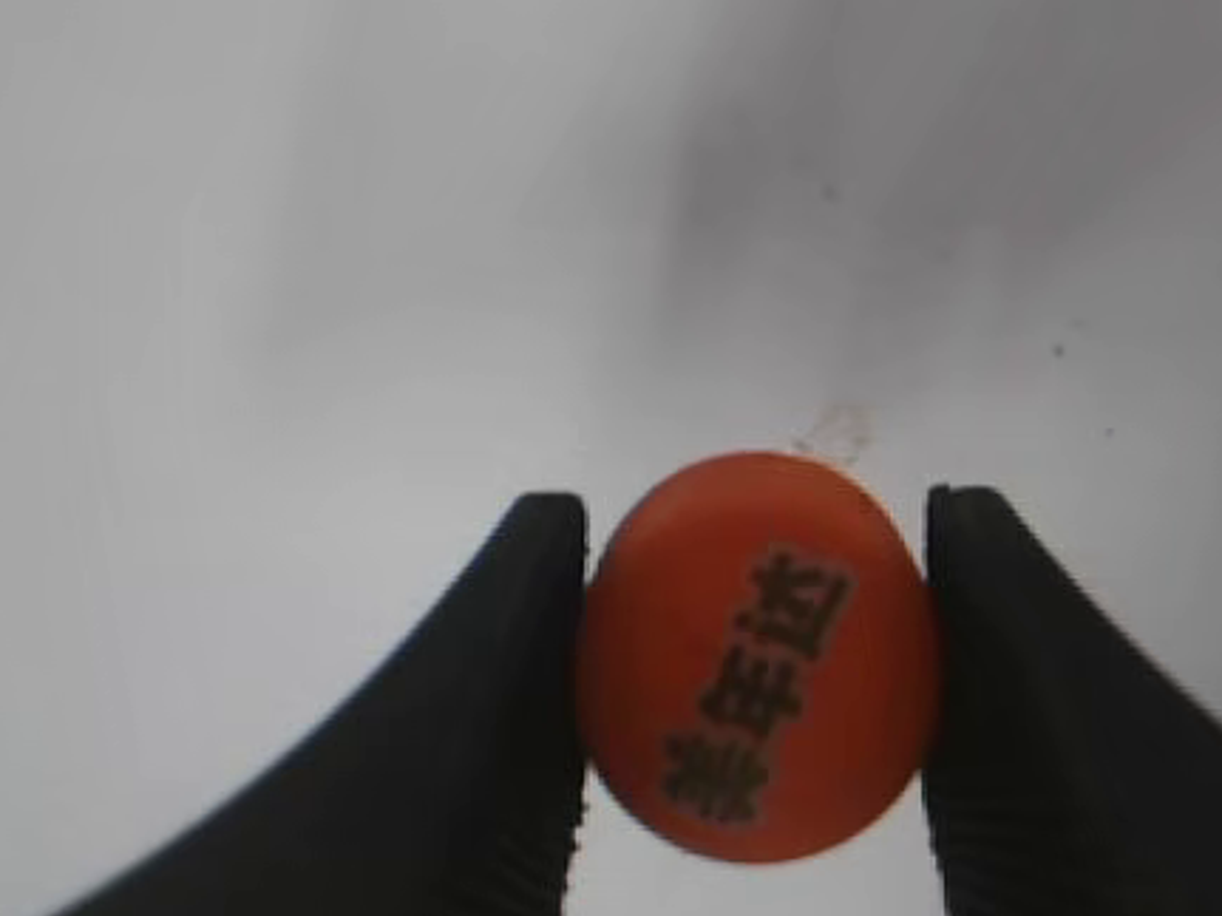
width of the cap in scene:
1.0 inches
